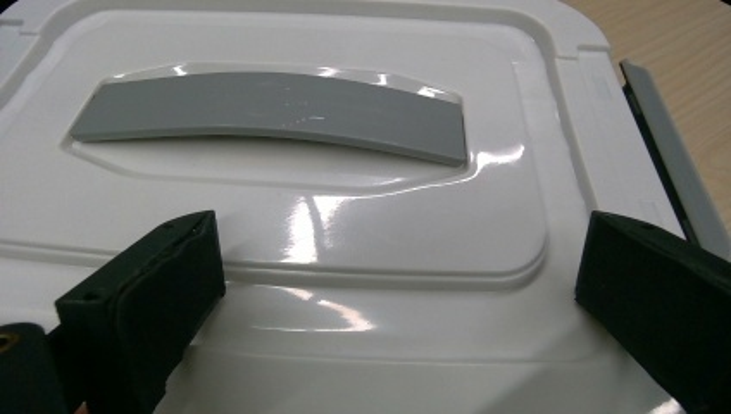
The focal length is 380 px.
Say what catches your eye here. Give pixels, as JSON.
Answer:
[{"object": "white lid", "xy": [345, 226]}, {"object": "grey handle", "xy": [269, 112]}]

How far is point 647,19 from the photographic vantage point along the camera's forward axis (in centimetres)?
37.8

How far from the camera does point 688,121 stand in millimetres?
303

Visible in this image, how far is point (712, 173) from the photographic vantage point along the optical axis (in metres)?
0.276

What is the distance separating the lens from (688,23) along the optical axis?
1.231ft

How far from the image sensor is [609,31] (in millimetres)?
368

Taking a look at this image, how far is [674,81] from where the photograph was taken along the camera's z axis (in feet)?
1.082

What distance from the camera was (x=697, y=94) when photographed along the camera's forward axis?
322 millimetres
